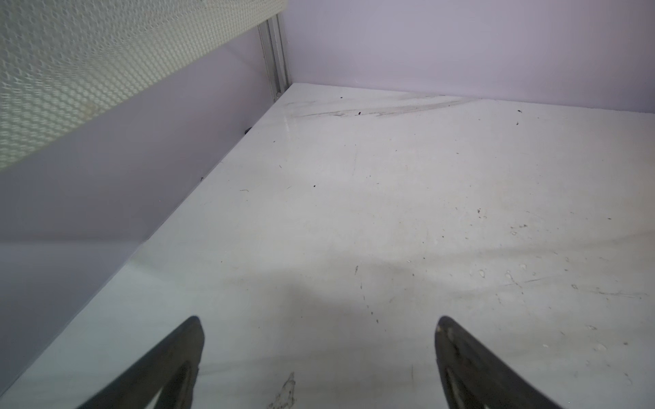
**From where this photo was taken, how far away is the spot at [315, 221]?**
Depth: 229mm.

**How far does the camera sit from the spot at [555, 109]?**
311mm, roughly.

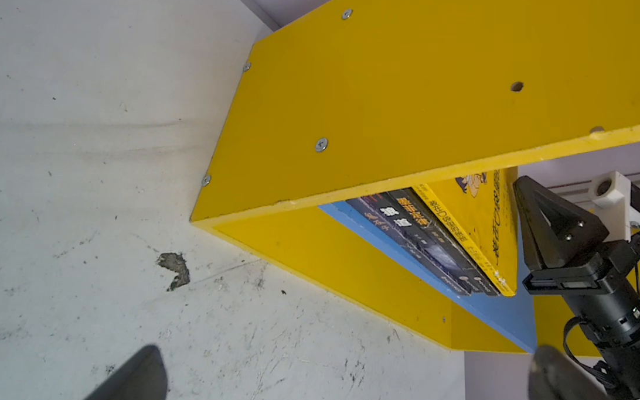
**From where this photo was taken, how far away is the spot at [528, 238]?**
Depth: 368mm.

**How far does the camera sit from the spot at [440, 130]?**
208mm, roughly.

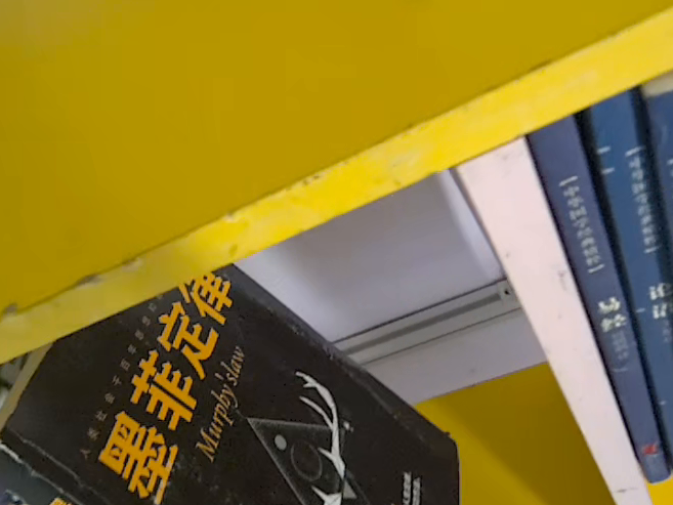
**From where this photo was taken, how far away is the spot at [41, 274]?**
Depth: 148mm.

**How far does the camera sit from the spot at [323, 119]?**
131mm, roughly.

